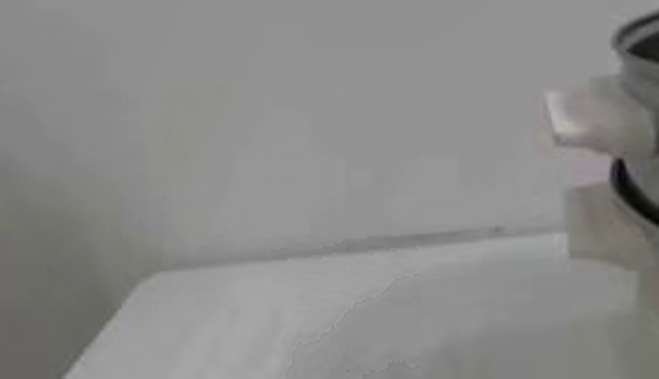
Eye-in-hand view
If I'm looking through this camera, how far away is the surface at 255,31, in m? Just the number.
0.680
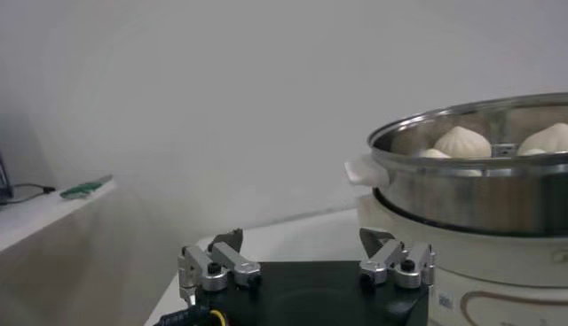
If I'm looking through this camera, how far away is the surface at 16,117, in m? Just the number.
0.673
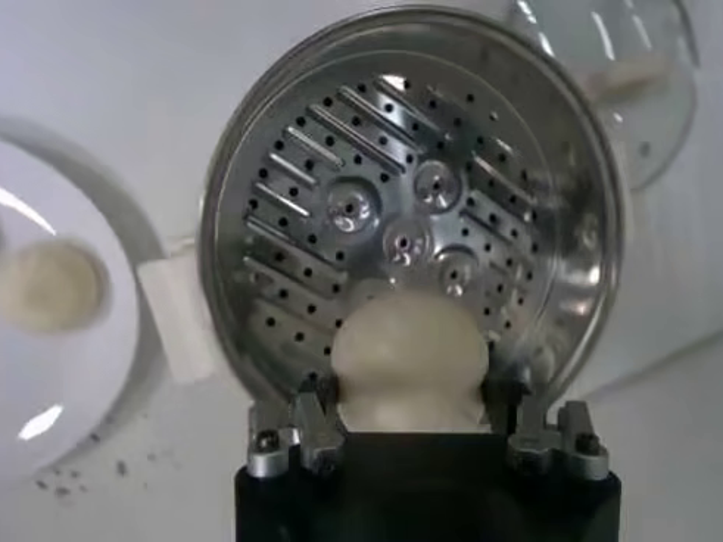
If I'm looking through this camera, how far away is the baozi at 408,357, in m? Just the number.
0.232
